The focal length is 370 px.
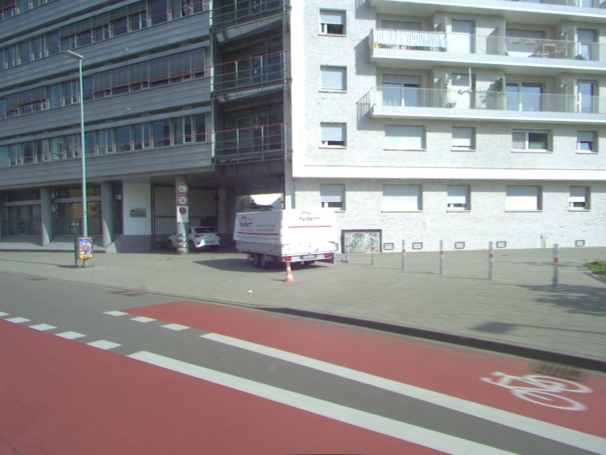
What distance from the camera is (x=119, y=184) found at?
80.9 ft

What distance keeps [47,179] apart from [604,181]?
34432 millimetres

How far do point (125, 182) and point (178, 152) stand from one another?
20.0 feet

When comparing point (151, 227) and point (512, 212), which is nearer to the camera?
point (512, 212)

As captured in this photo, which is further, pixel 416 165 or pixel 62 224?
pixel 62 224

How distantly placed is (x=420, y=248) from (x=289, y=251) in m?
10.2

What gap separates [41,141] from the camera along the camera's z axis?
87.2ft

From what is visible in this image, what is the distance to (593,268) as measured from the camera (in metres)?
12.4

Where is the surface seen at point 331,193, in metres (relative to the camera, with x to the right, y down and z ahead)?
(1.55, -1.73, 19.75)

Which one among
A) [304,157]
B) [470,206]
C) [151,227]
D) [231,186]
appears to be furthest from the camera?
[231,186]

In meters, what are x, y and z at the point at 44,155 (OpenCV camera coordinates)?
(-17.18, -4.60, 26.06)

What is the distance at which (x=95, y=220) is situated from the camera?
25835mm

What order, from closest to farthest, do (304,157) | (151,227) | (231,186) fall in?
(304,157) → (151,227) → (231,186)

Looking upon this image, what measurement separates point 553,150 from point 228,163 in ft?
58.4

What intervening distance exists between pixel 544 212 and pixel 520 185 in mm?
2079

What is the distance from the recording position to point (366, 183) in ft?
64.6

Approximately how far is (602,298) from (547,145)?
1705 cm

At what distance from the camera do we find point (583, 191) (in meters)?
20.8

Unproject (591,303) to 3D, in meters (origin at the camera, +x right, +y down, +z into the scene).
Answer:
(5.27, 1.33, 6.45)

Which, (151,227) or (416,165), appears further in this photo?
(151,227)

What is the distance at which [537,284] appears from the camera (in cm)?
852

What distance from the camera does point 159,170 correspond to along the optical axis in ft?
70.6

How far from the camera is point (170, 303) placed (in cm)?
830
